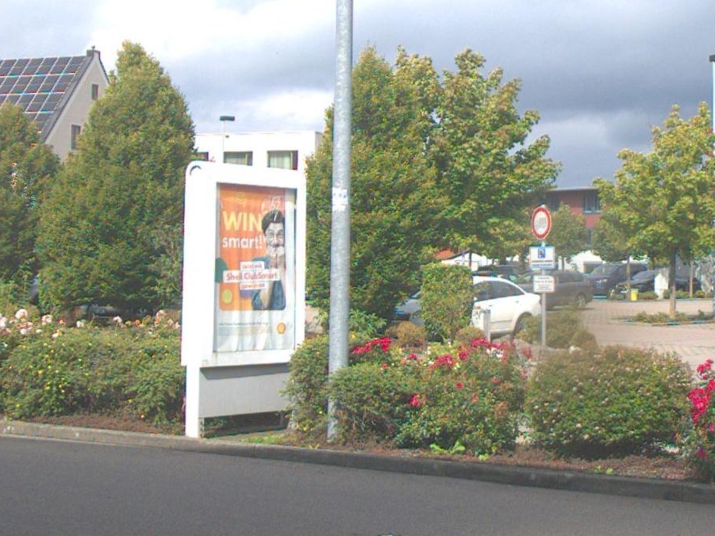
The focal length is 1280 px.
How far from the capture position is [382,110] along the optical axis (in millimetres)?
26867

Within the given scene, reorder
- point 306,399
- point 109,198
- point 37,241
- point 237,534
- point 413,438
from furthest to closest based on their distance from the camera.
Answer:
point 37,241 > point 109,198 > point 306,399 > point 413,438 > point 237,534

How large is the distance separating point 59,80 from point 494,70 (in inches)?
2093

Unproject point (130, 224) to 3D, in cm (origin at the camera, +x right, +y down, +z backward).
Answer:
(-566, -103, -3237)

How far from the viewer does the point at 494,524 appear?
27.1 feet

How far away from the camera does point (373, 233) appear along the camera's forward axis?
2661 cm

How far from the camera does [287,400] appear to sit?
538 inches

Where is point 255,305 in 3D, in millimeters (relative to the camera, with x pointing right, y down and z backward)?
(-1061, 375, -13519)

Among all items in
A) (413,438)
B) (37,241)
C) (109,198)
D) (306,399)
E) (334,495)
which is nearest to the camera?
(334,495)

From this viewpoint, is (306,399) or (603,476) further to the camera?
(306,399)

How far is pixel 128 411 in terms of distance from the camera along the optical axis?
1386 cm

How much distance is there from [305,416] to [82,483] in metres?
3.33

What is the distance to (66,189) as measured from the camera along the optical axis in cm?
3380

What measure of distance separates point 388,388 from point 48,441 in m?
3.57

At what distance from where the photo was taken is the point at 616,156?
4073 cm

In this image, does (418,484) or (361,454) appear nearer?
(418,484)

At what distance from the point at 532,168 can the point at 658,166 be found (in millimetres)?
8812

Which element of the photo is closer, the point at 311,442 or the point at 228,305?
the point at 311,442

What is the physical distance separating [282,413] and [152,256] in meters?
19.2

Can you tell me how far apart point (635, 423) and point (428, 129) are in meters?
21.2

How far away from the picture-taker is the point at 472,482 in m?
10.1

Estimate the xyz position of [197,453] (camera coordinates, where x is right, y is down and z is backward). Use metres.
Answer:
(-1.45, 1.61, -11.76)

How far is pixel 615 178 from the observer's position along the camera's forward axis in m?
38.7
